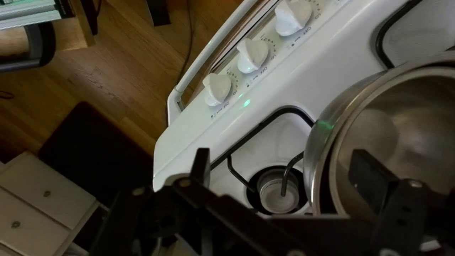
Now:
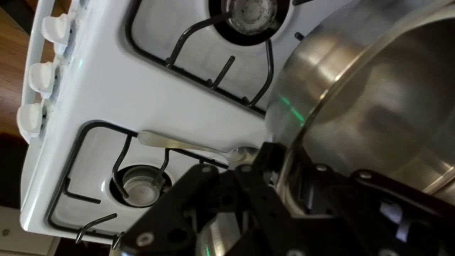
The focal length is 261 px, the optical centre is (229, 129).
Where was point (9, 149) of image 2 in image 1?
[84, 118]
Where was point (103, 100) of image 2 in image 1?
[317, 88]
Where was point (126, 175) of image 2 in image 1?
[273, 172]
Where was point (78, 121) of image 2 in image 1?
[280, 101]
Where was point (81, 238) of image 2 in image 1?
hidden
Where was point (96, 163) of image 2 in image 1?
[261, 149]
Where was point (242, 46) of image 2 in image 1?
out of view
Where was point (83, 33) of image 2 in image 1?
[332, 20]
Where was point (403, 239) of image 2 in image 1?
on the gripper
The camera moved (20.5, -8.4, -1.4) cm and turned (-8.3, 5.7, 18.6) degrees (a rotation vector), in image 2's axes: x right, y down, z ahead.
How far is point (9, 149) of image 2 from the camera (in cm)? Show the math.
Match in image 1: (84, 118)
Lens distortion: small
Corrected for the turn = (84, 118) rotated by (8.3, -5.7, -18.6) degrees = (46, 133)
Shift in x = 46 − 9 = 37 px
Pixels from centre = 46 − 229 = -183 px
Depth = (focal length × move right − pixels from centre × move ahead) ÷ shift = (261 × 20.5 − (-183) × (-1.4)) ÷ 37 = (5350.5 − 256.2) ÷ 37 = 5094.3 ÷ 37 = 137.7 cm
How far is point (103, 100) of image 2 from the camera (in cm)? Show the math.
Match in image 1: (317, 88)
Lens distortion: small
Corrected for the turn = (317, 88) rotated by (8.3, -5.7, -18.6) degrees = (268, 28)
Shift in x = 268 − 103 = 165 px
Pixels from centre = 268 − 229 = 39 px
Depth = (focal length × move right − pixels from centre × move ahead) ÷ shift = (261 × 20.5 − 39 × (-1.4)) ÷ 165 = (5350.5 − (-54.6)) ÷ 165 = 5405.1 ÷ 165 = 32.8 cm
